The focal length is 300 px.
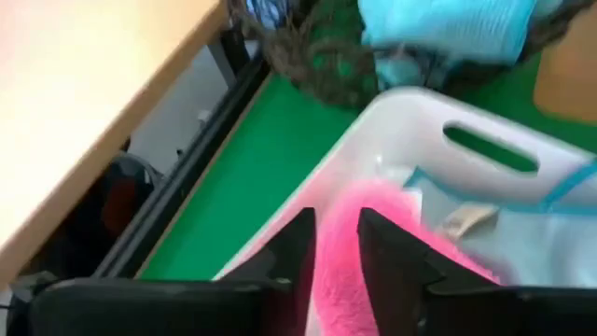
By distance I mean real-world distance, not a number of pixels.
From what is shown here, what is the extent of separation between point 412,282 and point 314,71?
0.546ft

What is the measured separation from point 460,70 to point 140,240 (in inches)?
10.72

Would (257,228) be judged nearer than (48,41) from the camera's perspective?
Yes

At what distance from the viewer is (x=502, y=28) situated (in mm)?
130

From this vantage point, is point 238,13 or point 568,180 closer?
point 568,180

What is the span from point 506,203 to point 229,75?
31.0 centimetres

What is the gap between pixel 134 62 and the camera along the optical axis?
1.264ft

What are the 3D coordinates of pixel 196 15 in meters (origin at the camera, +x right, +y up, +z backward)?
(-0.147, 0.218, -0.420)

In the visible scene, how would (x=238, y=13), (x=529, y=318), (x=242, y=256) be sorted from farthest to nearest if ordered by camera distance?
(x=238, y=13) → (x=242, y=256) → (x=529, y=318)

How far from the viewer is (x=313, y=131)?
293mm

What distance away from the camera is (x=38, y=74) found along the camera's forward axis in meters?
0.41

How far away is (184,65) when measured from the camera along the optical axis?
0.39 metres

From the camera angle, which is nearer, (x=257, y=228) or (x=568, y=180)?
(x=568, y=180)

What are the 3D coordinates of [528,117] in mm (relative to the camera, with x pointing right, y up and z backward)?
(195, 46, -256)

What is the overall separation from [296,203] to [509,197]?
142 mm

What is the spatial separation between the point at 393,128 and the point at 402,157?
35 millimetres

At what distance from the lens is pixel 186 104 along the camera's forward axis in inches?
13.74

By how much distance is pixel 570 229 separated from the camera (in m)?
0.17

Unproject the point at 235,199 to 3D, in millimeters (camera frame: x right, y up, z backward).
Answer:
(-58, -25, -268)

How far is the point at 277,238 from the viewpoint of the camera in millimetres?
79

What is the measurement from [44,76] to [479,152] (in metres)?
0.54

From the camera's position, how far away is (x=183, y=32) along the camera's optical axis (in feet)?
1.32

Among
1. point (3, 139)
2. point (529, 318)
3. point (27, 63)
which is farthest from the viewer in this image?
point (27, 63)
